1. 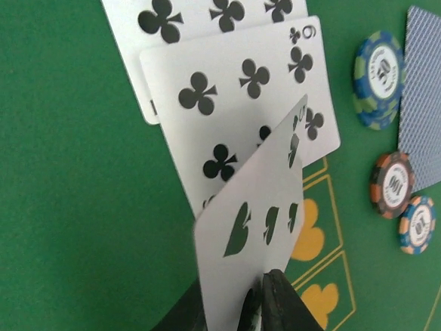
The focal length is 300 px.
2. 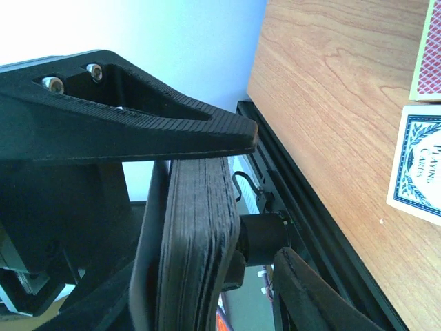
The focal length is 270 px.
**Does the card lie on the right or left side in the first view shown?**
left

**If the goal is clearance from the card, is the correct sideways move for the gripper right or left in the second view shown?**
left

